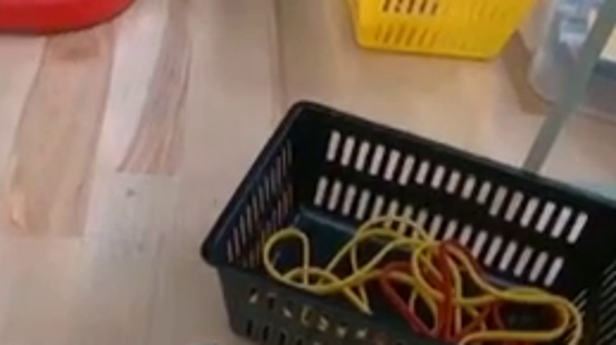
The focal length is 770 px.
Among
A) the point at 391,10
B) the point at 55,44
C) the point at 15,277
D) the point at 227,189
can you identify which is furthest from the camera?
the point at 391,10

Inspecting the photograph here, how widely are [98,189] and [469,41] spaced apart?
261 millimetres

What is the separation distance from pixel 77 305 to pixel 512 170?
0.192 metres

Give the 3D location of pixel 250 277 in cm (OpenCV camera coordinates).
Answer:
(-2.1, 3.8, 27.5)

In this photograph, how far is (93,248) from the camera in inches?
13.20

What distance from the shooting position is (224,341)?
311 mm

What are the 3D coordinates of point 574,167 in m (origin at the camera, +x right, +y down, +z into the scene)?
(0.144, -0.001, 0.443)

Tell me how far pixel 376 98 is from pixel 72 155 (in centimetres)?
18.0

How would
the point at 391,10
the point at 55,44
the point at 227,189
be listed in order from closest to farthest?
the point at 227,189 → the point at 55,44 → the point at 391,10

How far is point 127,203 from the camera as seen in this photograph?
361 millimetres

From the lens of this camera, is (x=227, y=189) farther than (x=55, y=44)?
No

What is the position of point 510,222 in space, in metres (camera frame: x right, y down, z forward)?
(0.086, 0.022, 0.345)

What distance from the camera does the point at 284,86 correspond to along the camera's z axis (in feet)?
1.496

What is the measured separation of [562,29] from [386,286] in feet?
0.758

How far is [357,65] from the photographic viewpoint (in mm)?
487

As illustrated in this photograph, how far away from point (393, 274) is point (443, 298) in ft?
0.077

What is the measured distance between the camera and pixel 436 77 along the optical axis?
19.33 inches

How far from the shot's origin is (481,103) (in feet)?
1.562

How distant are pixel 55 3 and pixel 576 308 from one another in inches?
12.77

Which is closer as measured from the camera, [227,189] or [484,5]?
[227,189]

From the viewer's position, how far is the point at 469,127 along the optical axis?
1.498 feet

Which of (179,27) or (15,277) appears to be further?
(179,27)

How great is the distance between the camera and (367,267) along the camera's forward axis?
0.336 meters
